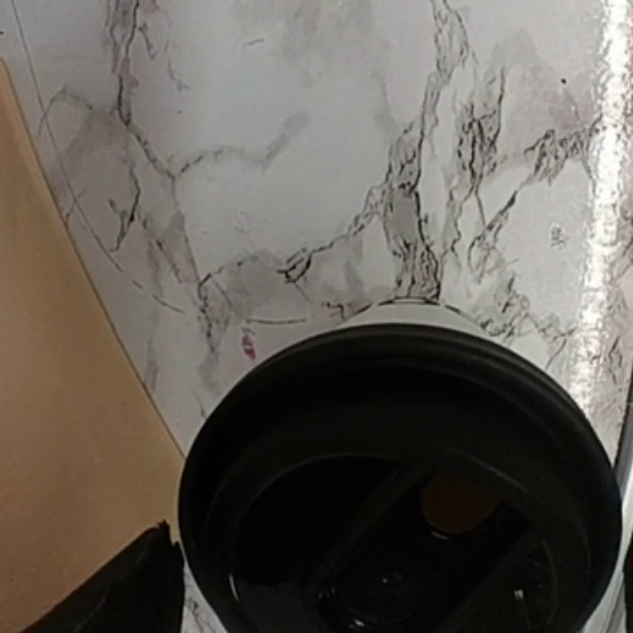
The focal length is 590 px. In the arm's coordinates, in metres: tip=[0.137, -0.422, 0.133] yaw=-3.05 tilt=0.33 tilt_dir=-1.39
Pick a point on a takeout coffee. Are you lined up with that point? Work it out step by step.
Takeout coffee: pixel (404, 491)
Going straight down, the gripper lands at: (402, 565)
Gap right in the image ~ 0.000 m
Gap up in the image ~ 0.016 m
Image right, in the arm's axes = (cos(yaw), sin(yaw)) = (cos(-3.05), sin(-3.05)) = (-0.996, -0.091)
Image up, in the arm's axes = (-sin(yaw), cos(yaw)) = (0.091, -0.996)
Move = gap right * image right + gap up * image up = 0.000 * (-0.996, -0.091) + 0.016 * (0.091, -0.996) = (0.001, -0.016) m
Target = tip + move = (0.137, -0.422) + (0.001, -0.016) = (0.138, -0.438) m
Length of the move = sqrt(0.001**2 + (-0.016)**2) = 0.016 m
Lined up (within 0.02 m)? 0.016 < 0.02, so yes
